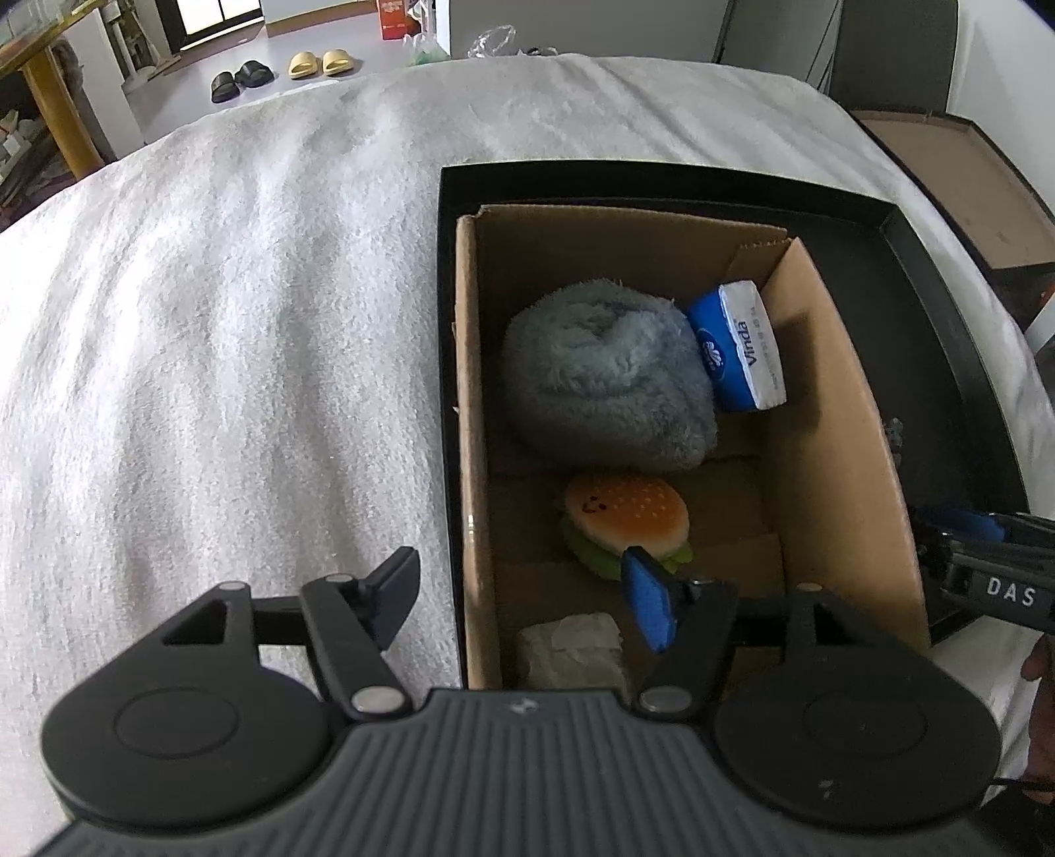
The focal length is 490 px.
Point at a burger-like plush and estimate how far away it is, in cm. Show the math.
Pixel: (613, 513)
Endpoints: (560, 526), (688, 526)
Span in the image = 688 - 560 = 128 px
Real span ~ 5.2 cm
Depth = focal length * real span / span in the image = 490 * 5.2 / 128 = 19.9 cm
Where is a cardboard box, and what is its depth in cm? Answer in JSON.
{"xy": [796, 498], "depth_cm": 20.2}
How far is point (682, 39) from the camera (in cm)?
113.6
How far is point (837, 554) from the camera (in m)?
0.172
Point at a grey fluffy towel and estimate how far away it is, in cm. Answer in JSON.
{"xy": [602, 367], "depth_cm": 17.0}
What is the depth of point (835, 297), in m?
0.299
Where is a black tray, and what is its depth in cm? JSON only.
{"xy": [914, 343], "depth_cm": 29.0}
